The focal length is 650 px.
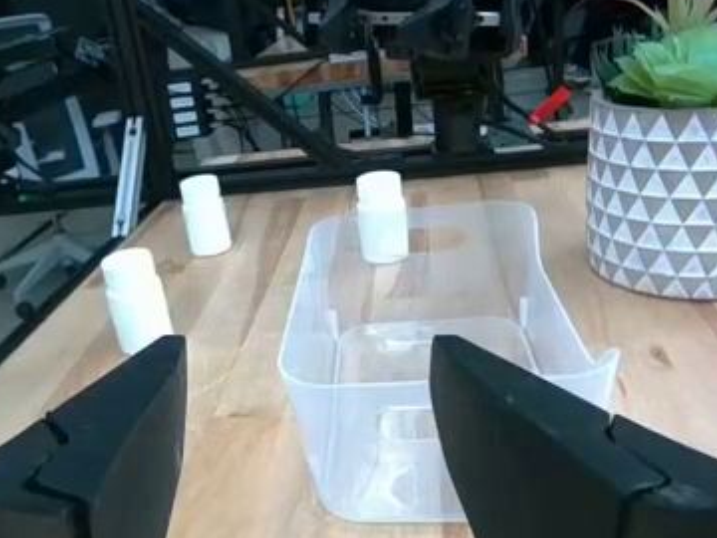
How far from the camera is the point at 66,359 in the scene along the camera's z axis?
45.2 centimetres

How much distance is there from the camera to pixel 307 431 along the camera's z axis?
27.4 cm

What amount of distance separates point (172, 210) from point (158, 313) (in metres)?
0.326

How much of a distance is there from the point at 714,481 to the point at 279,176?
0.720 meters

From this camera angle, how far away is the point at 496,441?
0.087 m

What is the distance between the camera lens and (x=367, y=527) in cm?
29.9

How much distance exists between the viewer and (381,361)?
0.421m

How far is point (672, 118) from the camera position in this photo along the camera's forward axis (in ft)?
1.359

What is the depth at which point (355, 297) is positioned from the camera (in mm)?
453

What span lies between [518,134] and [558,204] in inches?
6.06

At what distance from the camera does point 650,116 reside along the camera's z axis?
0.422 meters

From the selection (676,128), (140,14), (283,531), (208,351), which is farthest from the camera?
(140,14)

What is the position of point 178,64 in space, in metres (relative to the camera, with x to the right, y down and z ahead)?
(-0.223, -0.252, 0.772)

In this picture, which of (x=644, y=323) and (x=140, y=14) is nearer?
(x=644, y=323)

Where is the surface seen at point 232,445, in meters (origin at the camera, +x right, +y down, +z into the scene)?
(-0.071, 0.098, 0.356)

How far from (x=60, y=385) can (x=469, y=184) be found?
1.520ft

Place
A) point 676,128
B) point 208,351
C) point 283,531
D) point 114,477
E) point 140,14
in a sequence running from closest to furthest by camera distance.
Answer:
point 114,477 → point 283,531 → point 676,128 → point 208,351 → point 140,14

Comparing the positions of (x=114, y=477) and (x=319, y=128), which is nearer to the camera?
(x=114, y=477)

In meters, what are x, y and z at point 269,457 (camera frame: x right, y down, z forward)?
(-0.048, 0.101, 0.346)

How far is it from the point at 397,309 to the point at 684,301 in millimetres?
185

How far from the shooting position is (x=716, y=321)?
433mm

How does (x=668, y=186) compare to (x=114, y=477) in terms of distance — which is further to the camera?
(x=668, y=186)

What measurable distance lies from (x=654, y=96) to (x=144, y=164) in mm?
538
